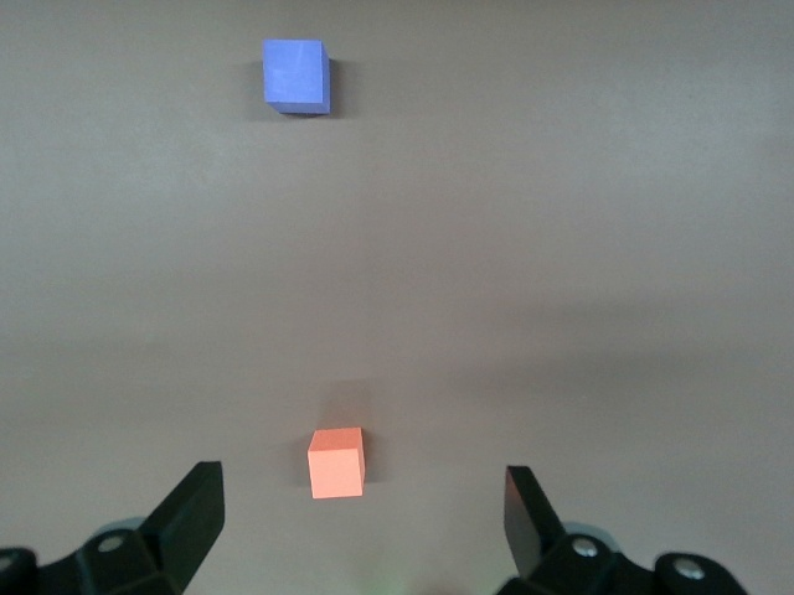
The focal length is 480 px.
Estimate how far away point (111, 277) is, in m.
0.581
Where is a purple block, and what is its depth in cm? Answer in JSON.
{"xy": [295, 76], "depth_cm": 48.5}
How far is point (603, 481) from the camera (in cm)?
65.2
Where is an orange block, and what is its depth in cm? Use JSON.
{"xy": [338, 462], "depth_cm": 57.8}
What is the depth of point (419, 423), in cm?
62.9
